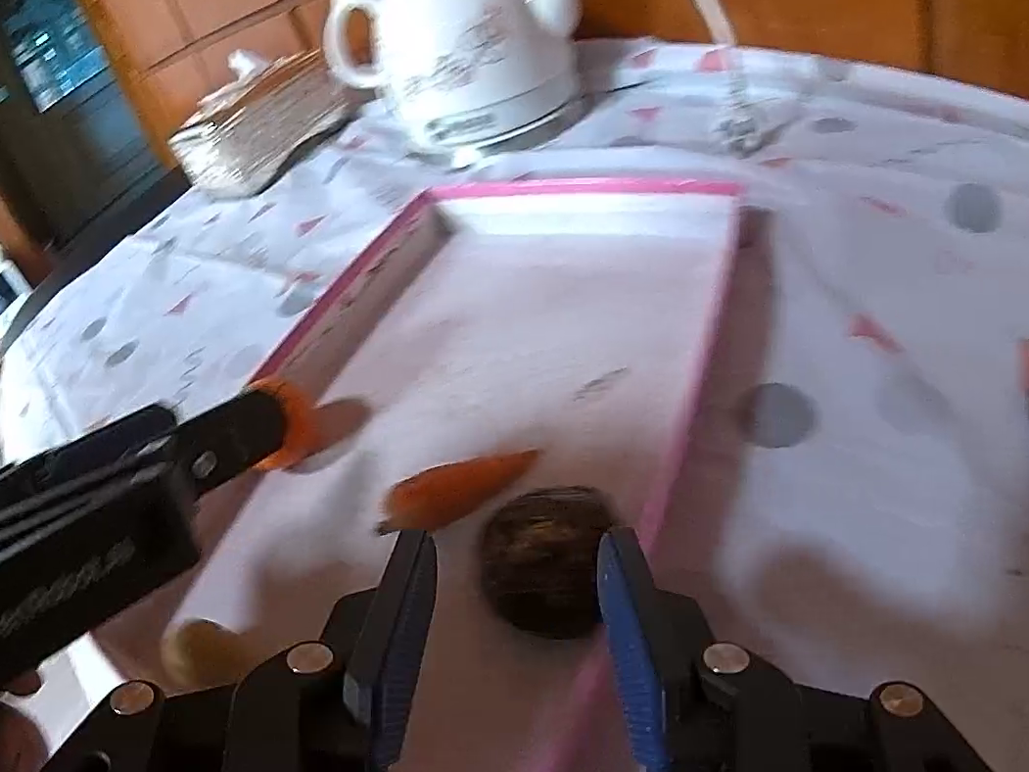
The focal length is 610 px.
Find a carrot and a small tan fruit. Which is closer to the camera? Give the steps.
Carrot: pixel (460, 487), depth ≈ 20.2 cm
Small tan fruit: pixel (201, 649), depth ≈ 17.3 cm
Compare the depths: 17.3 < 20.2
Closer: small tan fruit
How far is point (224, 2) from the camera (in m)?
0.73
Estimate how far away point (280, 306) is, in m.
0.36
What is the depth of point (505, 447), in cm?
22.5
